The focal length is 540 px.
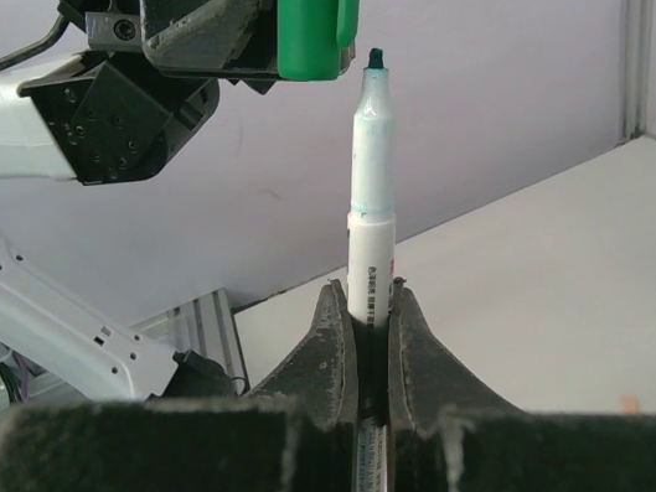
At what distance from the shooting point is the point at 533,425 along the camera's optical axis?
0.033 meters

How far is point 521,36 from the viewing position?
73.5 cm

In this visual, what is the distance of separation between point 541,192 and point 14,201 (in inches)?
27.76

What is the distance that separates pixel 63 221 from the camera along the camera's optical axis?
0.705 m

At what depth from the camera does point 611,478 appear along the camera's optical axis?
0.030 metres

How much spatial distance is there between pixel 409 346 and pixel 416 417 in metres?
0.032

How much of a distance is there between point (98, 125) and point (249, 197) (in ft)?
1.587

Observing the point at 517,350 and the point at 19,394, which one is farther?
the point at 19,394

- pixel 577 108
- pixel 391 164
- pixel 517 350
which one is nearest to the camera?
pixel 391 164

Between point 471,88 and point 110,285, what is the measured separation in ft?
1.904

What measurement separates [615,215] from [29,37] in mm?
733

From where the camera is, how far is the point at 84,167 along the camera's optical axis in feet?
0.961

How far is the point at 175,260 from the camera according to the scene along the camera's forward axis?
77.7 centimetres

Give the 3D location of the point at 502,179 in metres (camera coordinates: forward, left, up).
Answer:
(0.853, -0.288, 0.110)

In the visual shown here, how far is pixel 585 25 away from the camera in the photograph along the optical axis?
75.2cm

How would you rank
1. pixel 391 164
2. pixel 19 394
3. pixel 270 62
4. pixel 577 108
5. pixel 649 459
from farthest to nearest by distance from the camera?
pixel 577 108
pixel 19 394
pixel 270 62
pixel 391 164
pixel 649 459

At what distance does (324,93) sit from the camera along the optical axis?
0.706 meters

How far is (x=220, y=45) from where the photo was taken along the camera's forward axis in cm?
13.4

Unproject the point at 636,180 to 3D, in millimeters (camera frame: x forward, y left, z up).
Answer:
(739, -453, 96)

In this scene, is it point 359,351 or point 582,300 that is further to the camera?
point 582,300

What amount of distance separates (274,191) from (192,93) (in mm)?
492

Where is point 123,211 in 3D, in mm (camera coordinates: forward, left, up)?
(720, 262, 45)

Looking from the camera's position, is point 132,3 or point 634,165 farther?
point 634,165
